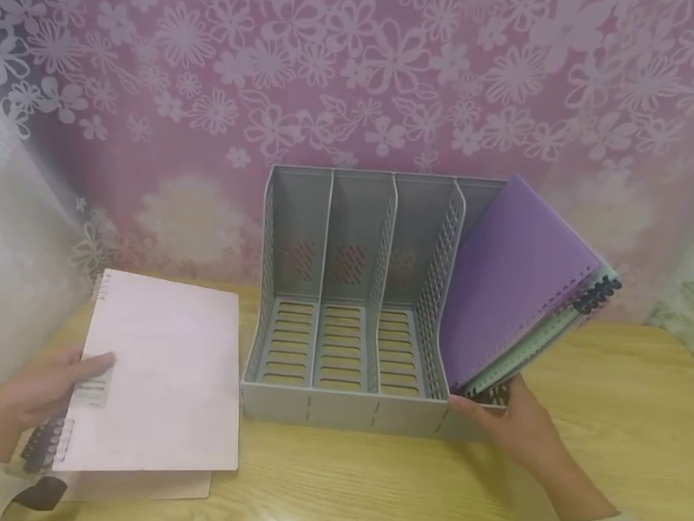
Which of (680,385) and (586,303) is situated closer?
(586,303)

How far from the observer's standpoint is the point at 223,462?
433 mm

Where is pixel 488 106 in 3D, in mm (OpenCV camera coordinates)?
(172, -209, 543)

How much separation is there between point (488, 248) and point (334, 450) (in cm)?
34.7

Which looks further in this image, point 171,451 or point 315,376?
point 315,376

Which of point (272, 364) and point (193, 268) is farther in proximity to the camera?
point (193, 268)

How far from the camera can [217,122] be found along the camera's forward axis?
21.59 inches

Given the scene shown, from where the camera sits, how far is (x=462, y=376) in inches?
20.36

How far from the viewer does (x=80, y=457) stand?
37.1cm

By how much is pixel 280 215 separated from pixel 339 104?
0.185 m

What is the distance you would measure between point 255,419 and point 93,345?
0.723 ft

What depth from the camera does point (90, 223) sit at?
0.650m

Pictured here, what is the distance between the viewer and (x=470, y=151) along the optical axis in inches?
22.89

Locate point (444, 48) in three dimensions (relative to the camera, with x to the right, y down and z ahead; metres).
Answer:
(0.108, -0.264, 0.496)

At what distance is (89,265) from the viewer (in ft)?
2.158

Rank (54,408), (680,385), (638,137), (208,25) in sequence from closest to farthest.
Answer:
(54,408) → (208,25) → (638,137) → (680,385)

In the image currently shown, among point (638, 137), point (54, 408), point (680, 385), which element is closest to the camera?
point (54, 408)

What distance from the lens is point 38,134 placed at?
517 millimetres

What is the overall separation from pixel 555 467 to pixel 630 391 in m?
0.328

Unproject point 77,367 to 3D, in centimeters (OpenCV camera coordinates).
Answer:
(-28.9, 12.8, 41.6)

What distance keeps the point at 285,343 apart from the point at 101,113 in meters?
0.445

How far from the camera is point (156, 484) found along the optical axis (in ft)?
1.419

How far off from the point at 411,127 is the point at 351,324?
13.32 inches
